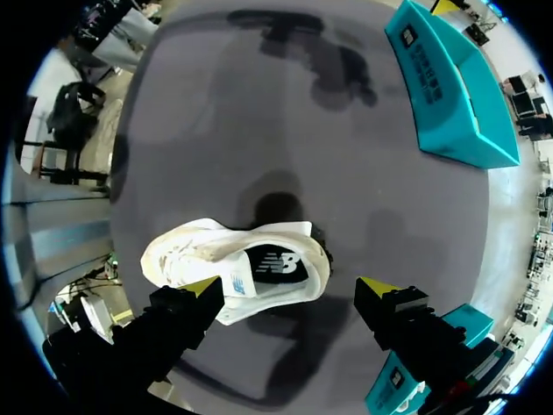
In this image, the depth of the shoe at x=226, y=259 is roughly 7.1 inches.
Comparing the point at x=159, y=182 and the point at x=254, y=275, the smaller distance from the camera belongs to the point at x=254, y=275.
The camera is separated from the point at x=327, y=167 by 10.6 inches.
In camera coordinates, the point at x=143, y=225 has a depth of 11.1 inches.
The range from the camera to the point at x=419, y=95 is 8.7 inches.
Measured from the camera, the point at x=328, y=125 is 10.4 inches away.
The z-distance from the camera to the point at x=308, y=154 is 10.6 inches.
